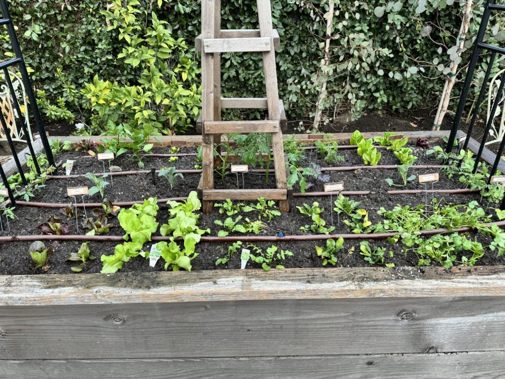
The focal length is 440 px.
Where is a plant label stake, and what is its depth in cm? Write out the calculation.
Pixel: (75, 195)
Endpoints: (77, 187), (78, 232)
Size in the image = sqrt((78 - 77)**2 + (232 - 187)**2) = 45 px
Real size ~ 17.9 cm
Depth = focal length * real size / size in the image = 440 * 17.9 / 45 = 175.0 cm
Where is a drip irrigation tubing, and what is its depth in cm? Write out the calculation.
Pixel: (258, 170)
Endpoints: (49, 176), (440, 165)
Size in the image = sqrt((440 - 49)**2 + (176 - 165)**2) = 391 px
Real size ~ 188.7 cm
Depth = focal length * real size / size in the image = 440 * 188.7 / 391 = 212.3 cm
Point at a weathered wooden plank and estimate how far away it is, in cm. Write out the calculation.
Pixel: (239, 35)
Endpoints: (195, 39), (278, 35)
Size in the image = sqrt((278 - 195)**2 + (39 - 35)**2) = 83 px
Real size ~ 33.7 cm
Depth = focal length * real size / size in the image = 440 * 33.7 / 83 = 178.7 cm
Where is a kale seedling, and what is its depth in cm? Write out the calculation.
Pixel: (271, 257)
Endpoints: (251, 259), (293, 253)
Size in the image = sqrt((293 - 251)**2 + (259 - 253)**2) = 42 px
Real size ~ 15.5 cm
Depth = focal length * real size / size in the image = 440 * 15.5 / 42 = 162.4 cm
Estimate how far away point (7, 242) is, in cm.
168.2
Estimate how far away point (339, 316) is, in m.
1.435
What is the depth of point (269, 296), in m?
1.367
